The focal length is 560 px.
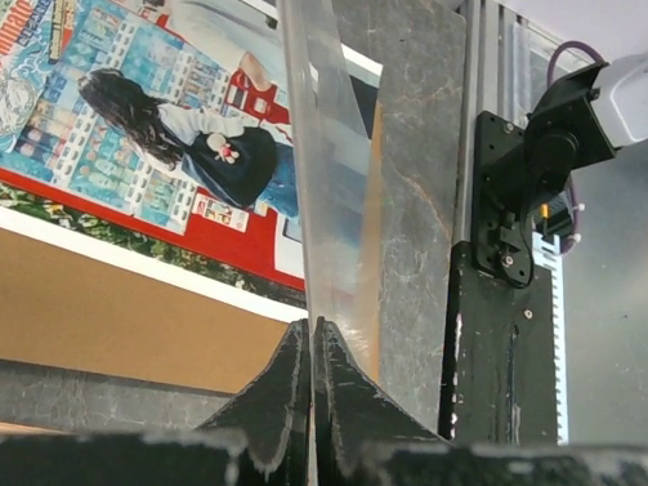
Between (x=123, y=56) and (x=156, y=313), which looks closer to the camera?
(x=156, y=313)

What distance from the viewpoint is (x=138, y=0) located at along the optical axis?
0.457m

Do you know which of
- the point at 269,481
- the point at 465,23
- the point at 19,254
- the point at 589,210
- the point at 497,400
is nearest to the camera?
the point at 269,481

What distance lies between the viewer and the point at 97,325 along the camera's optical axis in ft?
1.154

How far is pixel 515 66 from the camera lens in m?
0.695

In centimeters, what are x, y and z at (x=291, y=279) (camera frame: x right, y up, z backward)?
(-2.5, -2.8, -43.6)

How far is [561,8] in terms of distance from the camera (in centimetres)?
73.8

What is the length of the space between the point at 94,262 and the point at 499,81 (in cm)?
51.1

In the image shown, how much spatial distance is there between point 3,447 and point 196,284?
0.370m

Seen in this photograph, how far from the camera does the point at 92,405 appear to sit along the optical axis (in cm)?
34.5

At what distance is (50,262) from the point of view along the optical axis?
353 mm

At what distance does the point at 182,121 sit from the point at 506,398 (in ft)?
1.182

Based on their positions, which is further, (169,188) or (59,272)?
(169,188)

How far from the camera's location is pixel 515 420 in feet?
1.561

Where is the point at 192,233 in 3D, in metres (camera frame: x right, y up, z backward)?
(-0.096, 0.006, -0.409)

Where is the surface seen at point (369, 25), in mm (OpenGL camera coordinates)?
(48, 234, -609)

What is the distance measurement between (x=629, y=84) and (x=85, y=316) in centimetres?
42.6

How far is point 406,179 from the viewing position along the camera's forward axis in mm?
543

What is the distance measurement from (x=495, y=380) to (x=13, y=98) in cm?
43.8

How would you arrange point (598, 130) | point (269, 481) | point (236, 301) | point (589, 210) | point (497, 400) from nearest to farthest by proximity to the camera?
point (269, 481), point (236, 301), point (598, 130), point (497, 400), point (589, 210)

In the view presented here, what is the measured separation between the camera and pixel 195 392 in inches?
14.74

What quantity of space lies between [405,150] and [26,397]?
1.283 ft

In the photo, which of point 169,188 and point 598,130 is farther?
point 598,130
